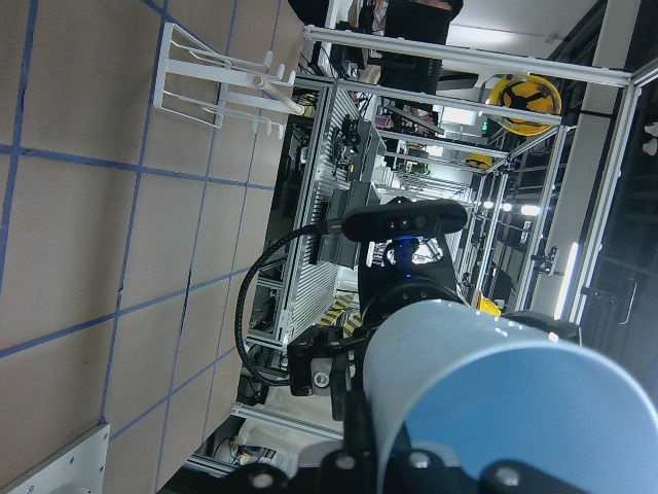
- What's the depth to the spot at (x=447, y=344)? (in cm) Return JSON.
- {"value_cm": 13.1}
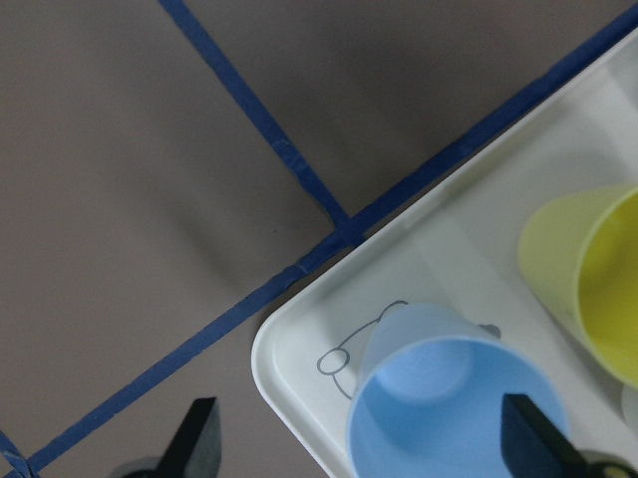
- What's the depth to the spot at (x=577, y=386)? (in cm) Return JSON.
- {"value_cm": 23.3}
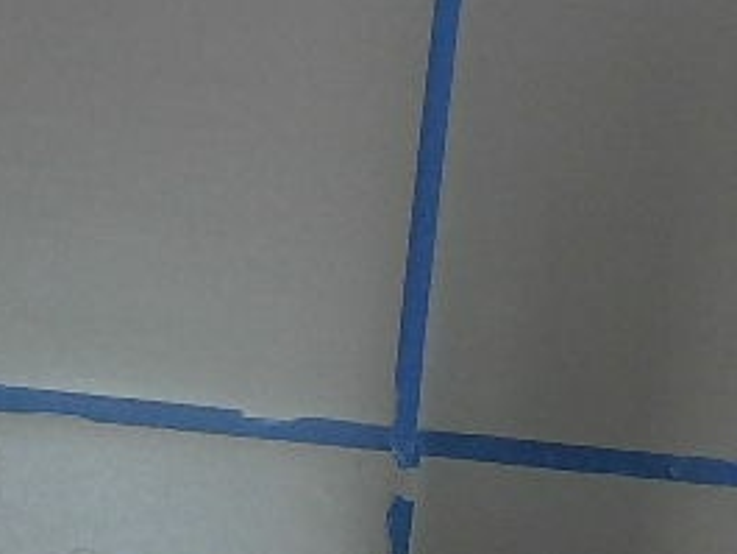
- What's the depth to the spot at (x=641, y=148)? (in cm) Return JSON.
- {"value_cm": 49.6}
